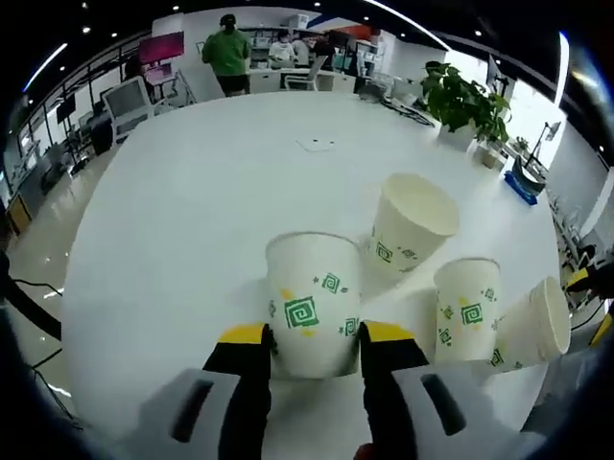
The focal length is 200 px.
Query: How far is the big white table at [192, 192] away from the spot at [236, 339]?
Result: I'd say 22.8 cm.
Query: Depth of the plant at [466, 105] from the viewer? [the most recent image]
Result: Close to 41.7 cm.
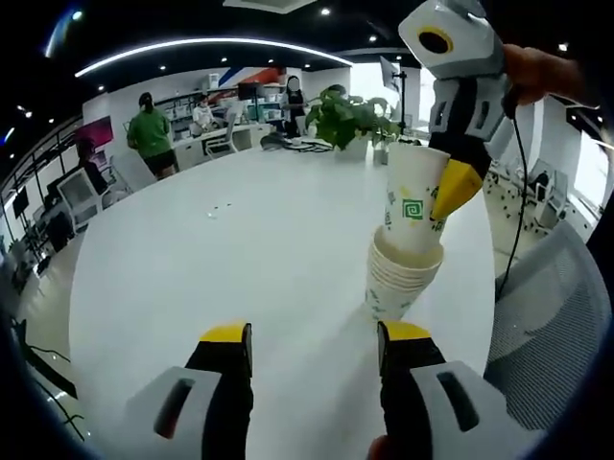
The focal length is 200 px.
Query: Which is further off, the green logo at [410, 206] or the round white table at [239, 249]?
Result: The round white table is further.
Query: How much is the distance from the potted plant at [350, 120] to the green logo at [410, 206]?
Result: The distance is about 65.9 cm.
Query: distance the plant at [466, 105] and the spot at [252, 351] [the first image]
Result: 77.2 cm or so.
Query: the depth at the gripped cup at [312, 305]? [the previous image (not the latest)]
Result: Depth: 9.5 cm.
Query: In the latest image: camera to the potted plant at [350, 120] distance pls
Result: It's about 66.5 cm away.
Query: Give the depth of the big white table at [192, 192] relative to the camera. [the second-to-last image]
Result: It's 24.1 cm away.
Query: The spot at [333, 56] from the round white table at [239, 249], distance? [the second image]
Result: My estimate is 633.5 cm.
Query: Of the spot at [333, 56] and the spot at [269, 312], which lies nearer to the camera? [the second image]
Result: The spot at [269, 312], by the look of it.
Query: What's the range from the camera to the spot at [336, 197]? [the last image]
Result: Close to 50.1 cm.
